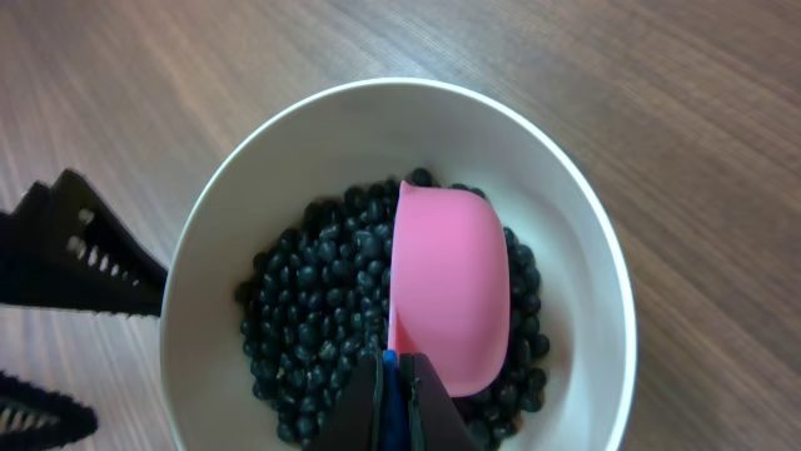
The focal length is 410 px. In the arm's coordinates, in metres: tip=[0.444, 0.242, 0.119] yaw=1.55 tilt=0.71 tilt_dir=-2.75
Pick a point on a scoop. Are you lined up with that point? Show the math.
Scoop: pixel (451, 288)
Where the gripper would land, going straight down: (395, 373)
Error right in the image ≈ 0.007 m
Error up in the image ≈ 0.021 m
Image right, in the arm's axes = (cos(yaw), sin(yaw)) = (cos(1.55), sin(1.55)) = (0.021, 1.000)
Image up, in the arm's axes = (-sin(yaw), cos(yaw)) = (-1.000, 0.021)
Move = error right × image right + error up × image up = 0.007 × (0.021, 1.000) + 0.021 × (-1.000, 0.021) = (-0.021, 0.007) m
New position = tip + move = (0.444, 0.242) + (-0.021, 0.007) = (0.423, 0.249) m
Distance to move = √((-0.021)² + 0.007²) = 0.022 m
Lined up (within 0.02 m)? 0.022 ≥ 0.02, so no
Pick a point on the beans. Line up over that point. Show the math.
Beans: pixel (312, 327)
Where the gripper would land, going straight down: (395, 373)
Error right in the image ≈ -0.061 m
Error up in the image ≈ 0.007 m
Image right, in the arm's axes = (cos(yaw), sin(yaw)) = (cos(1.55), sin(1.55)) = (0.021, 1.000)
Image up, in the arm's axes = (-sin(yaw), cos(yaw)) = (-1.000, 0.021)
Move = error right × image right + error up × image up = -0.061 × (0.021, 1.000) + 0.007 × (-1.000, 0.021) = (-0.008, -0.061) m
New position = tip + move = (0.444, 0.242) + (-0.008, -0.061) = (0.436, 0.181) m
Distance to move = √((-0.008)² + (-0.061)²) = 0.062 m
Lined up before the move (within 0.02 m)? 0.062 ≥ 0.02, so no
